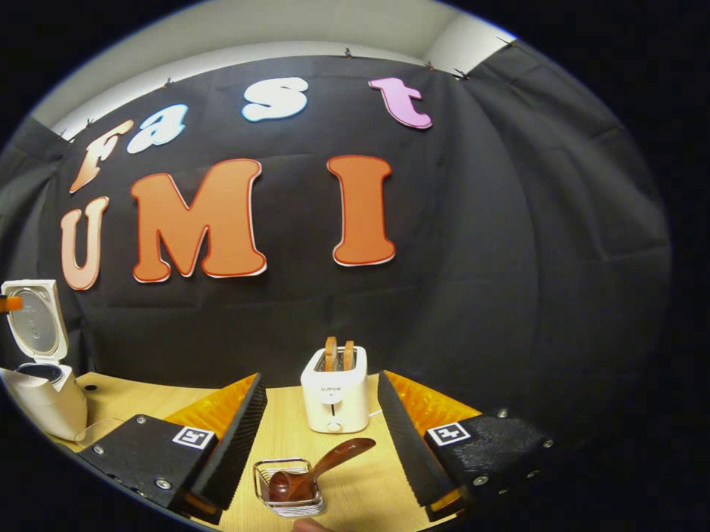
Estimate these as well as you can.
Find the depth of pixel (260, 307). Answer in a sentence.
The scene depth at pixel (260, 307) is 49.6 cm.
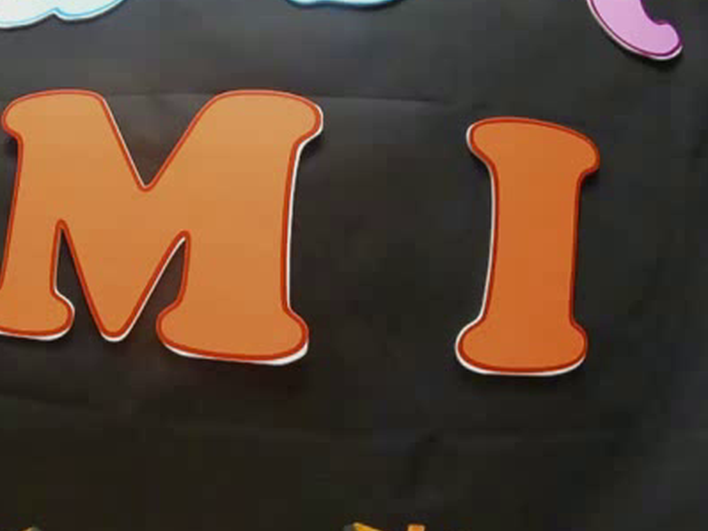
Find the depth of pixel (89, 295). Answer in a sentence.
The scene depth at pixel (89, 295) is 51.9 cm.
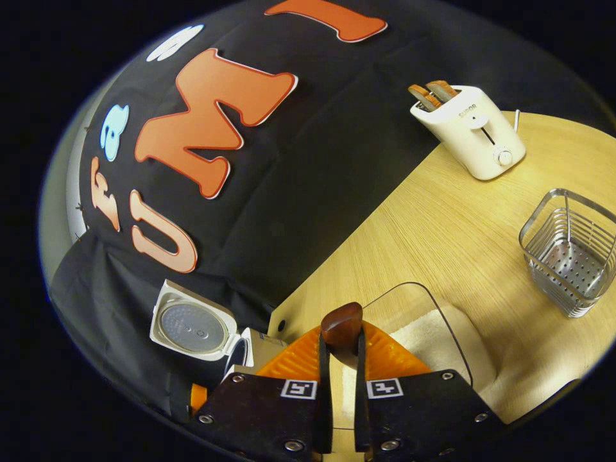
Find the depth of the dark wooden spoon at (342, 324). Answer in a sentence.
The scene depth at the dark wooden spoon at (342, 324) is 10.7 cm.
